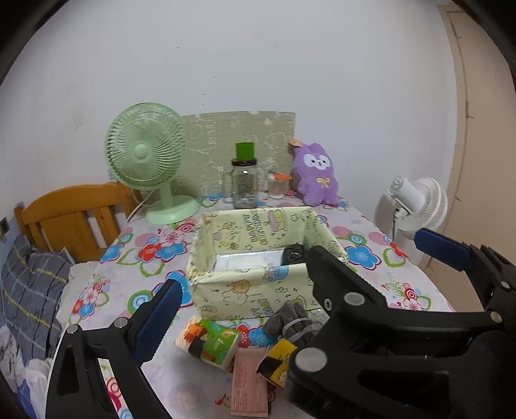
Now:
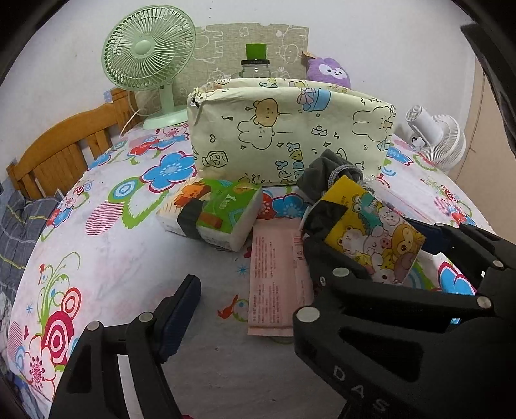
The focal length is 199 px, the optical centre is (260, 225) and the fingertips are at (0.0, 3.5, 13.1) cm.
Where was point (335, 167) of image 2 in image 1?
[288, 322]
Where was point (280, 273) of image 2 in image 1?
[248, 385]
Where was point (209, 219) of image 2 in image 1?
[208, 355]
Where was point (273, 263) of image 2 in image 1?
[245, 379]
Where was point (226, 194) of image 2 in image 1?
[217, 337]
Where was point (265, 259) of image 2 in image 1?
[240, 377]
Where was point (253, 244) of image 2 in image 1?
[235, 367]
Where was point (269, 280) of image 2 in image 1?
[242, 389]
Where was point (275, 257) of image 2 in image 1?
[246, 376]
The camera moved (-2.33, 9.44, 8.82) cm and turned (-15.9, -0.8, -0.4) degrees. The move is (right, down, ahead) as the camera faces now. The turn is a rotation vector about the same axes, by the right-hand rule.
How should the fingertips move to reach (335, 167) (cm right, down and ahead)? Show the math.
In image 1: (288, 322)
Lens distortion: too large to triangulate
Estimated depth ≈ 14.1 cm
Right of the camera ≈ 5.8 cm
Down from the camera ≈ -4.5 cm
From the fingertips = (right, down, depth) − fingertips = (5.8, -4.5, 14.1) − (0.0, 3.5, 13.1) = (5.8, -8.0, 1.0) cm
Between the fingers? no
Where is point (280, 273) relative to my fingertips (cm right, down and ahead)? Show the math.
In image 1: (248, 385)
Lens distortion: too large to triangulate
Estimated depth ≈ 11.9 cm
Right of the camera = (x − centre x) × depth / focal length = (280 − 260) × 11.9 / 199 = 1.2 cm
Down from the camera = (y − centre y) × depth / focal length = (273 − 225) × 11.9 / 199 = 2.9 cm
From the fingertips = (right, down, depth) − fingertips = (1.2, 2.9, 11.9) − (0.0, 3.5, 13.1) = (1.2, -0.6, -1.2) cm
Between the fingers? yes
